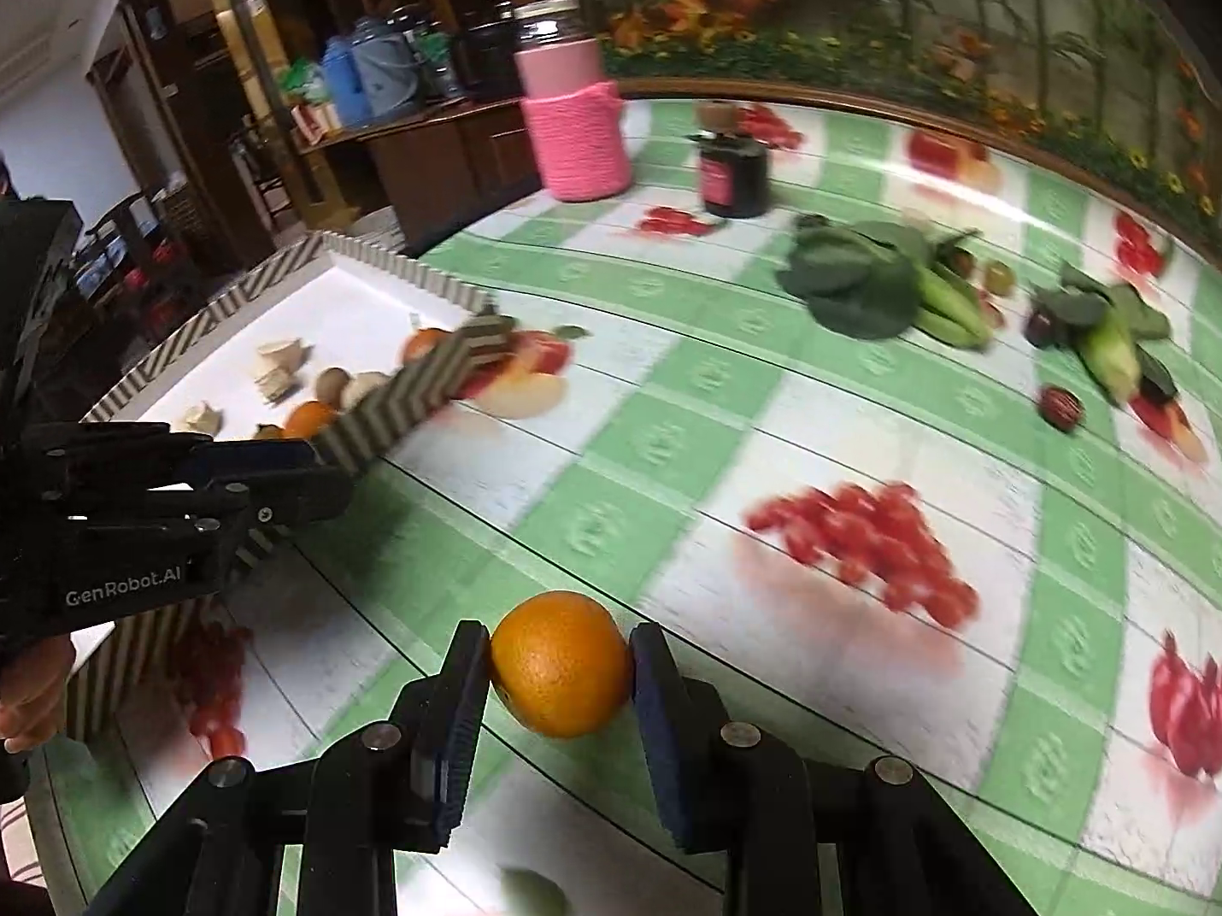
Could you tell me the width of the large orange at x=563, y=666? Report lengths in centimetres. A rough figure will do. That'd be about 3cm.
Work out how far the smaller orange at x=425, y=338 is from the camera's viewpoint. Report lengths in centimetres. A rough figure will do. 24cm from the camera.
